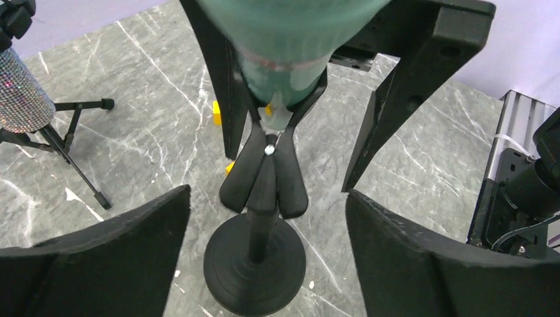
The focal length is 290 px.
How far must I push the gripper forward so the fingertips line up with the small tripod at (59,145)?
13.0 cm
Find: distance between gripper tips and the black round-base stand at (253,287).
17.3 cm
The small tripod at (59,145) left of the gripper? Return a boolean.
True
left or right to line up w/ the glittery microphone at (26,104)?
Left
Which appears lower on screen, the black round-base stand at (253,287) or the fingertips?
The black round-base stand at (253,287)
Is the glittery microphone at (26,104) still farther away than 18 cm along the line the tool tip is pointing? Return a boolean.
False
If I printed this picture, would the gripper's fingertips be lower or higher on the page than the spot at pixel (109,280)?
Higher
